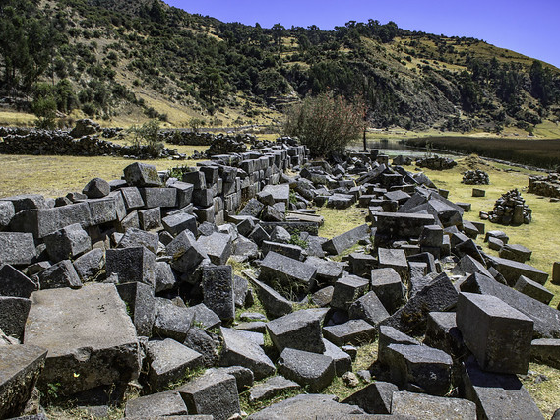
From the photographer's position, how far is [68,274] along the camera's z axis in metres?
4.54

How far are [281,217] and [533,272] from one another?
558 centimetres

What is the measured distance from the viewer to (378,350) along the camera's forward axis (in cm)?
483

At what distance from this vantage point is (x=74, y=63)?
49.7 metres

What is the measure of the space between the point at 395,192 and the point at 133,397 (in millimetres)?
10381

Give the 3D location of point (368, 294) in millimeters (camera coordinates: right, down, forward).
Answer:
(1292, 1232, 5761)

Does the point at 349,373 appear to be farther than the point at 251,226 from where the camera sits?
No

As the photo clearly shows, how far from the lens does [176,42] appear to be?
76.8m

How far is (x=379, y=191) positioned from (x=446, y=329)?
9.80 meters

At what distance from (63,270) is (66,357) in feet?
4.72

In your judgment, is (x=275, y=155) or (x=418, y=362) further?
(x=275, y=155)

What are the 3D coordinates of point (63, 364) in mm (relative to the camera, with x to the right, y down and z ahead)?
(-1810, 1293, 3377)

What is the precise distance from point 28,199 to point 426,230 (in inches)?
262

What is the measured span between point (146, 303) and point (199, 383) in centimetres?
116

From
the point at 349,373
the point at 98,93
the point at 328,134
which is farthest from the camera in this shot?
the point at 98,93

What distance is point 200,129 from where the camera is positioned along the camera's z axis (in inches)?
1313

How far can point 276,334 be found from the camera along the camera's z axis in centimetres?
470

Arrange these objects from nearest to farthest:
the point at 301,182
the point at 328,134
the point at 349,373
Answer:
1. the point at 349,373
2. the point at 301,182
3. the point at 328,134

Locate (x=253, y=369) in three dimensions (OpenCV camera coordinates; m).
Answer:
(-0.29, 1.74, 4.36)

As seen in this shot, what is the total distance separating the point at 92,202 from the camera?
5.60m

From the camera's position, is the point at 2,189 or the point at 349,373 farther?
the point at 2,189

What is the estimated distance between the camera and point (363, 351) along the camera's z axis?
5.08 m

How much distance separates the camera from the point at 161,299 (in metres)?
4.90
